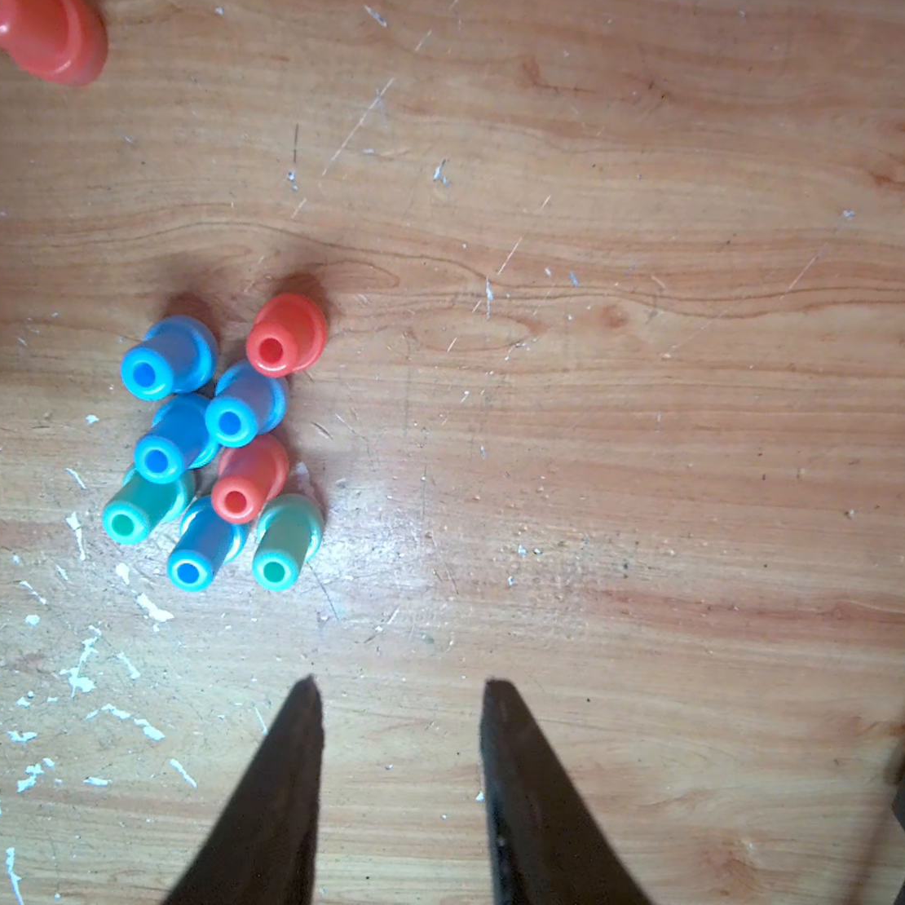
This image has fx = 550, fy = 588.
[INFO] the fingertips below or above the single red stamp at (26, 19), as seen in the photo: below
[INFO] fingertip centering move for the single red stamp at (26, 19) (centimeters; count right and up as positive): (-10.6, 10.9)
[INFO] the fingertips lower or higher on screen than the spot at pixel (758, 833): higher
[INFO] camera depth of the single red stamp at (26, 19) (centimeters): 15.2
